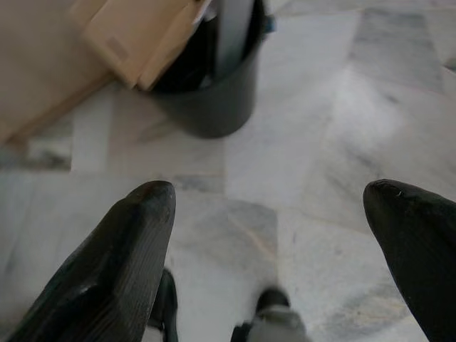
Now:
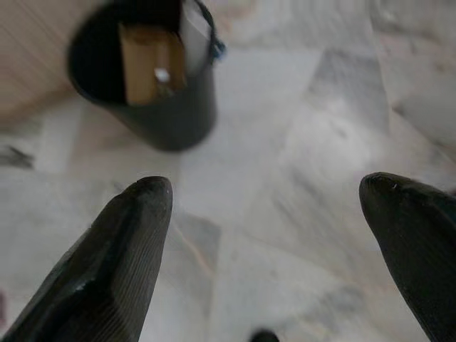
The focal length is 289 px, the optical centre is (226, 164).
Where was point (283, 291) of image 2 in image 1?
[351, 268]
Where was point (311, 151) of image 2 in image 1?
[361, 121]
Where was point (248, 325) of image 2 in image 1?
[319, 306]
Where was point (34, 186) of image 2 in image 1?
[75, 187]
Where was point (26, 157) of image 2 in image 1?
[62, 159]
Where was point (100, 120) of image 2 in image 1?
[132, 113]
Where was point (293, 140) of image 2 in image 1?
[340, 111]
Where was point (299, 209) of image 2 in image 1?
[357, 183]
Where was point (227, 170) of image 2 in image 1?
[274, 150]
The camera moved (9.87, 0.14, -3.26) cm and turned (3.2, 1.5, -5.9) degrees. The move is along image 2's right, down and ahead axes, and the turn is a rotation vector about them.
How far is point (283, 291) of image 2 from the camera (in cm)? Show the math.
Match in image 1: (351, 268)
Lens distortion: small
With the camera's turn undone = (351, 268) rotated by (-3.2, -1.5, 5.9) degrees = (333, 298)
Shift in x = 333 - 283 = 50 px
Pixels from centre = 333 - 226 = 107 px
Depth = (focal length · move right - pixels from centre · move ahead) / shift = (289 · 9.87 - 107 · (-3.26)) / 50 = (2852.43 - (-348.82)) / 50 = 3201.25 / 50 = 64.0 cm
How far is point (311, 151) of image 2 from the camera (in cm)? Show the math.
Match in image 1: (361, 121)
Lens distortion: small
With the camera's turn undone = (361, 121) rotated by (-3.2, -1.5, 5.9) degrees = (354, 151)
Shift in x = 354 - 311 = 43 px
Pixels from centre = 354 - 226 = 128 px
Depth = (focal length · move right - pixels from centre · move ahead) / shift = (289 · 9.87 - 128 · (-3.26)) / 43 = (2852.43 - (-417.28)) / 43 = 3269.71 / 43 = 76.0 cm
